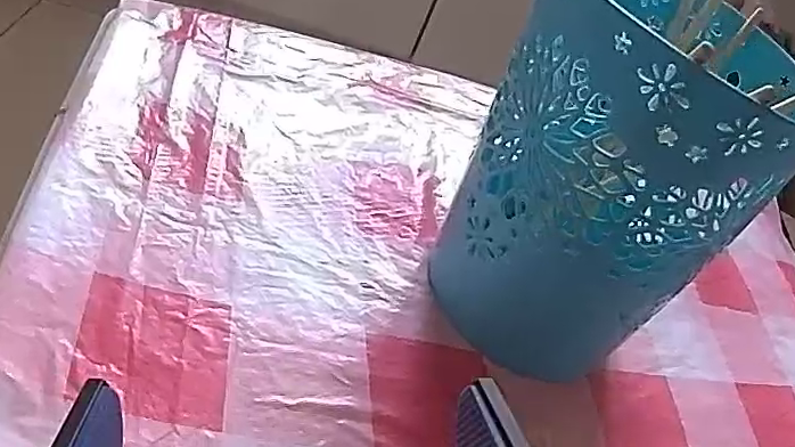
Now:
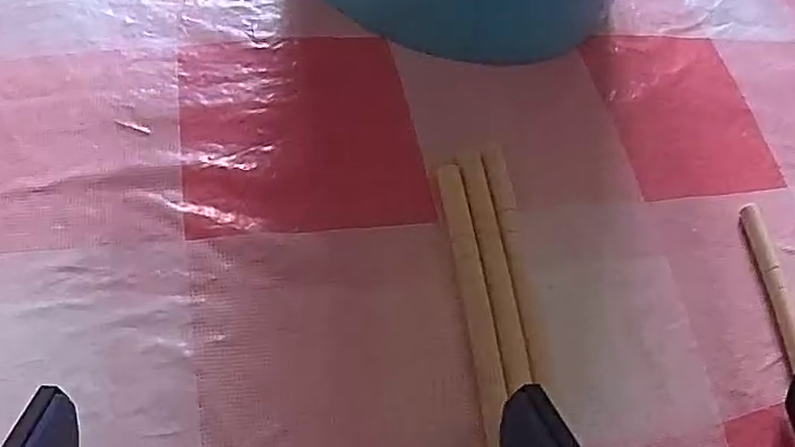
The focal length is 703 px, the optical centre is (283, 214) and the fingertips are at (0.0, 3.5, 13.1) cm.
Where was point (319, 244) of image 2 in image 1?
out of view
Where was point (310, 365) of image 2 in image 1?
out of view
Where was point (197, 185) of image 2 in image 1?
[379, 424]
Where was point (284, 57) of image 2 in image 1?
[424, 354]
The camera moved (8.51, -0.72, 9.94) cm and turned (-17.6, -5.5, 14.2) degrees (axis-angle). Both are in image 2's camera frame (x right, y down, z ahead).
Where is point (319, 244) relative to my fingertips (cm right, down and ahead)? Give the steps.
Same point in image 1: out of view, so can't triangulate
Depth ≈ 14.3 cm
Right of the camera = (x - centre x) * depth / focal length = (319 - 283) * 14.3 / 703 = 0.7 cm
Down from the camera = (y - centre y) * depth / focal length = (244 - 214) * 14.3 / 703 = 0.6 cm
Offset = (right, down, depth) - fingertips = (0.7, 0.6, 14.3) - (0.0, 3.5, 13.1) = (0.7, -2.9, 1.2) cm
Between the fingers? no
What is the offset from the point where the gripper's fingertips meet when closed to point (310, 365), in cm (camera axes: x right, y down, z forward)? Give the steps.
Same point in image 1: out of view, so can't triangulate
Depth ≈ 13.0 cm
Right of the camera = (x - centre x) * depth / focal length = (310 - 283) * 13.0 / 703 = 0.5 cm
Down from the camera = (y - centre y) * depth / focal length = (365 - 214) * 13.0 / 703 = 2.8 cm
Offset = (right, down, depth) - fingertips = (0.5, 2.8, 13.0) - (0.0, 3.5, 13.1) = (0.5, -0.7, -0.1) cm
Between the fingers? yes
